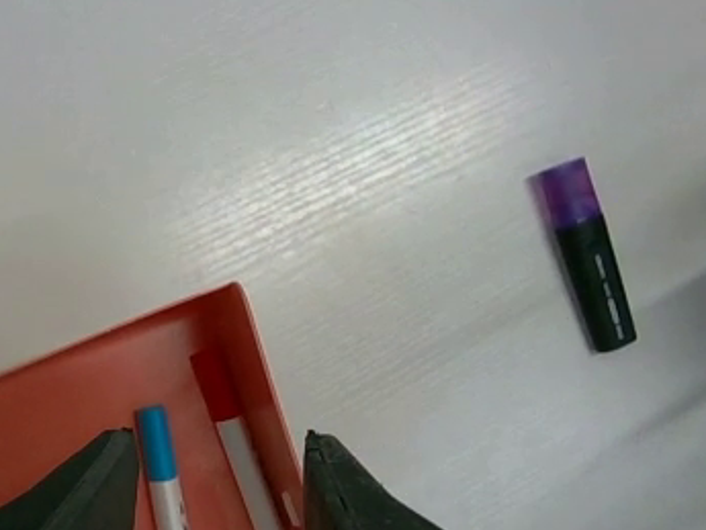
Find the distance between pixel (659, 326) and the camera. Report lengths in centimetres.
47.3 centimetres
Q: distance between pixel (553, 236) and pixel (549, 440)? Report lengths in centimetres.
11.2 centimetres
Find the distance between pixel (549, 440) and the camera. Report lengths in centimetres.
45.0 centimetres
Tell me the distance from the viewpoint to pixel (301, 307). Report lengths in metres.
0.414 metres
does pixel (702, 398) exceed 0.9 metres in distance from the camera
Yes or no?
no
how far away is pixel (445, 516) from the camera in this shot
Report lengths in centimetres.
43.0 centimetres
